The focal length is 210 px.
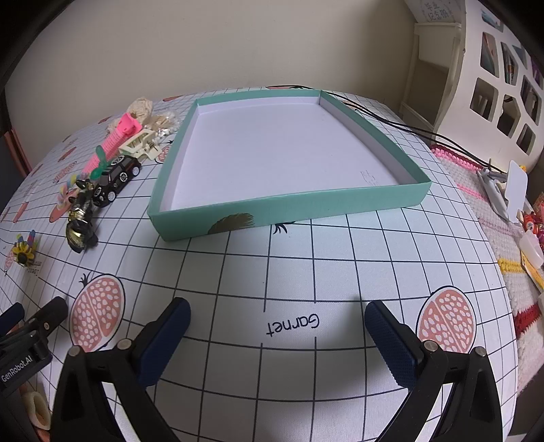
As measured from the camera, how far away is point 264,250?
138 millimetres

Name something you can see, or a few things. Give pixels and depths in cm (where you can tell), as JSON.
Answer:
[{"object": "colourful flower-shaped toy", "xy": [23, 251]}, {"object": "pink comb-like clip", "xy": [114, 145], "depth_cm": 19.0}, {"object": "black toy car", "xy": [117, 176], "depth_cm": 16.9}, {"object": "crocheted mat", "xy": [476, 190]}, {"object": "shallow teal box", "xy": [238, 223], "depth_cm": 14.0}, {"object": "black cable", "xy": [408, 128]}]

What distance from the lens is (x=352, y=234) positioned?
146mm

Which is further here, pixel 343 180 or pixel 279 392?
pixel 343 180

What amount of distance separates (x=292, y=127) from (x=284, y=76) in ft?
1.10

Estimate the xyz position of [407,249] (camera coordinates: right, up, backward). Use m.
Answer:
(0.102, -0.007, -0.138)

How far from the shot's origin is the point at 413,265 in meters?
0.13

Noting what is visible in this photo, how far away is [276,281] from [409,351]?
8.4 cm

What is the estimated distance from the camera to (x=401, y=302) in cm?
11.3

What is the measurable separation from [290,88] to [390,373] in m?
0.55

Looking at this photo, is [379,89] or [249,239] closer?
[249,239]

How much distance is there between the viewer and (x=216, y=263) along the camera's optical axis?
0.431 feet

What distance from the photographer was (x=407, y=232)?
148 mm

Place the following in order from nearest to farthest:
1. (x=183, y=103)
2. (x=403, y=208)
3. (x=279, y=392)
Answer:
1. (x=279, y=392)
2. (x=403, y=208)
3. (x=183, y=103)

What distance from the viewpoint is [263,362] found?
0.10 metres

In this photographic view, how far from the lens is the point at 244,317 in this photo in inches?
4.36

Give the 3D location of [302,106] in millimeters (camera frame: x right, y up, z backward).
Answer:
(48, 234, -312)

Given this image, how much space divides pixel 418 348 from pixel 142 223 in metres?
0.20
